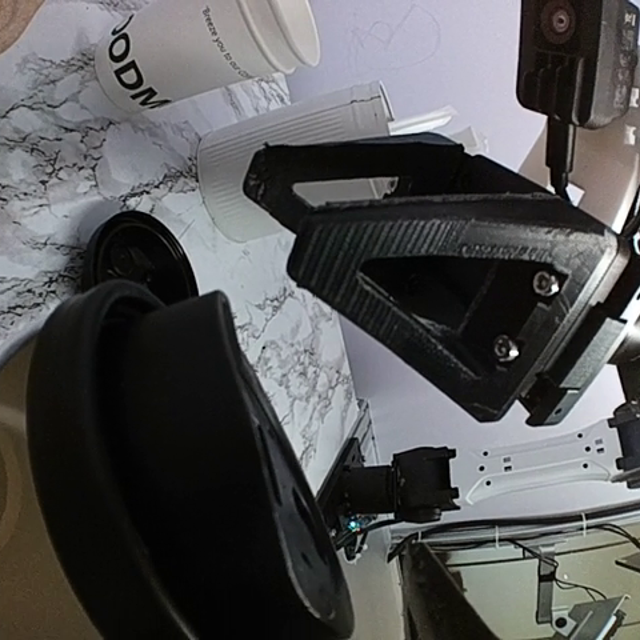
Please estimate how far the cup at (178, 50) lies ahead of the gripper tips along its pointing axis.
Around 0.192m
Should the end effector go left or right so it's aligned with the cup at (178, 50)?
Left
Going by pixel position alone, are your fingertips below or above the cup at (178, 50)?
Below
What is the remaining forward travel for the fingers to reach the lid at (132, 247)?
Around 0.180m
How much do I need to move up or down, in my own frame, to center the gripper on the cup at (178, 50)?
0.141m up
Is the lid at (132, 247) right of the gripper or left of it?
Left
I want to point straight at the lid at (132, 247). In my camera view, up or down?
Up
